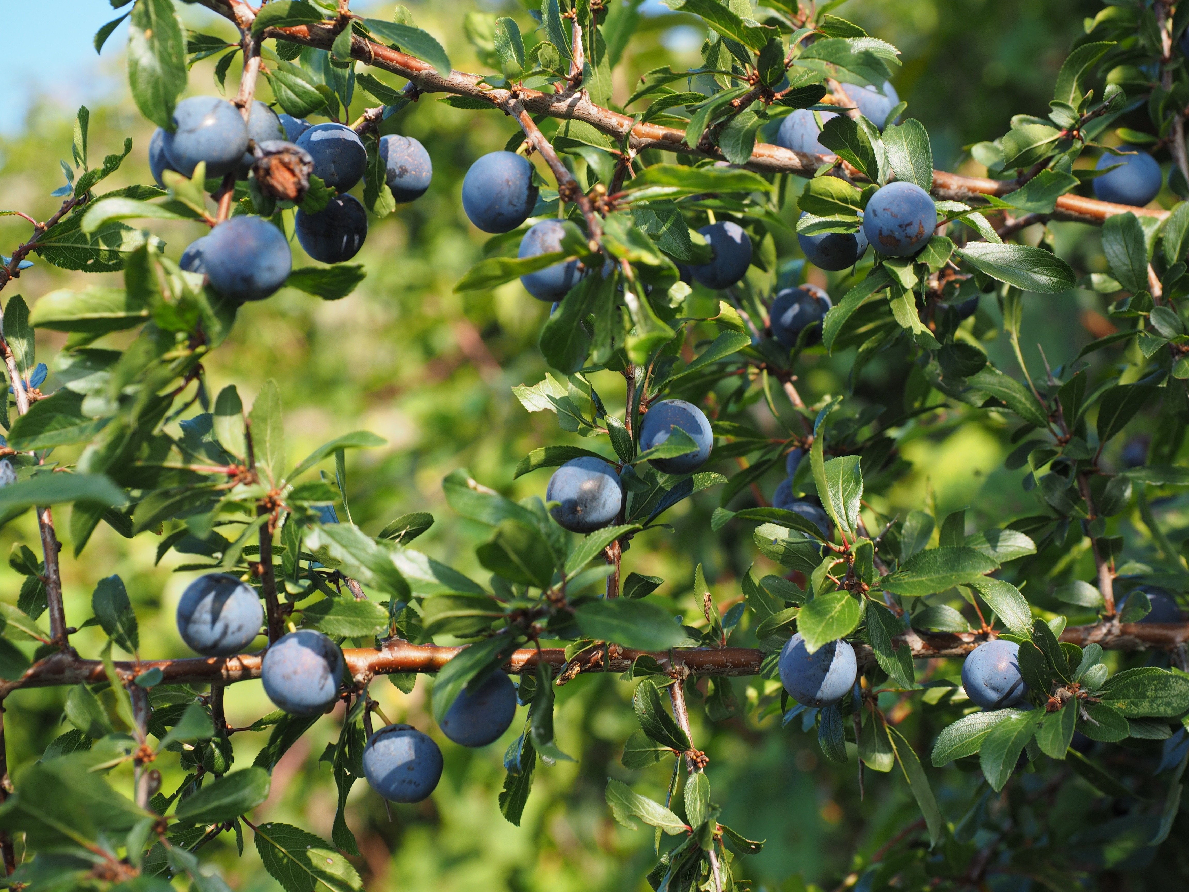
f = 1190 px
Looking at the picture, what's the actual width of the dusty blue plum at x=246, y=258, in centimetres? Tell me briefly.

Best guess: 1.5 centimeters.

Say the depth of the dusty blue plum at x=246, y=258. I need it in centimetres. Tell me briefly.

Looks like 18.9 centimeters.

